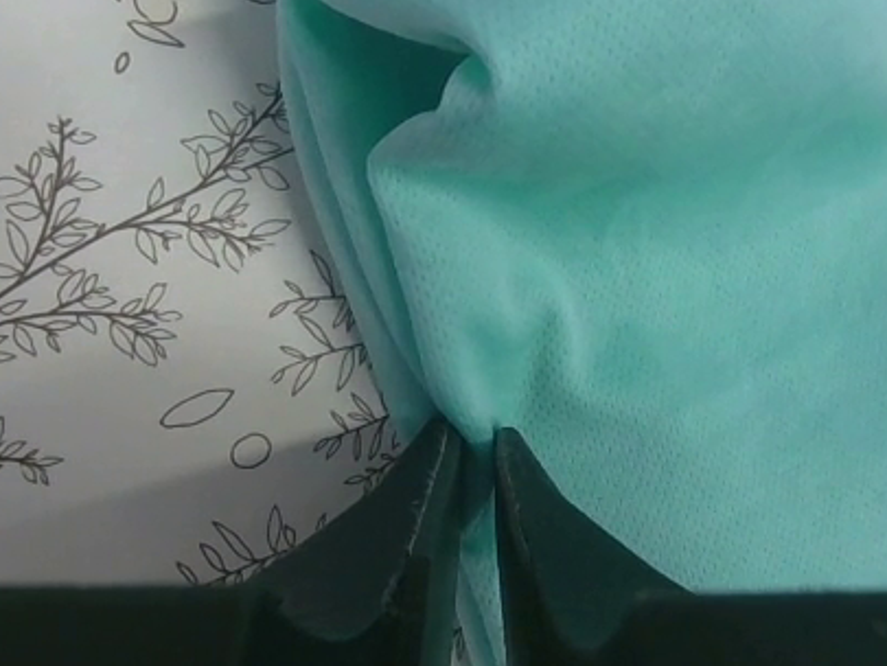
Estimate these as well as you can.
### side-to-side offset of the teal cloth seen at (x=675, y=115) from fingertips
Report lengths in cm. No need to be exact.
Roughly 3 cm right for the teal cloth seen at (x=675, y=115).

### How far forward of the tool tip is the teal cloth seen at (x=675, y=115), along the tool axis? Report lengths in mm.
Still 31 mm.

